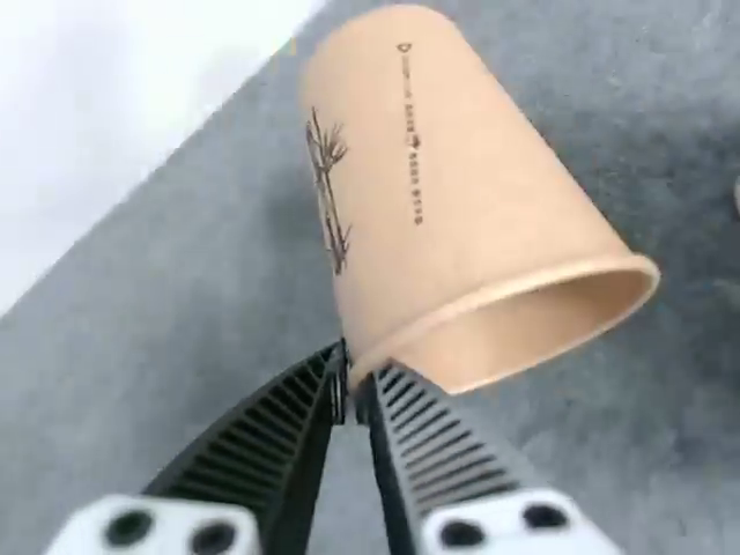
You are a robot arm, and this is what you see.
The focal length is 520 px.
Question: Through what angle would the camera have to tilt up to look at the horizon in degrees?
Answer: 66

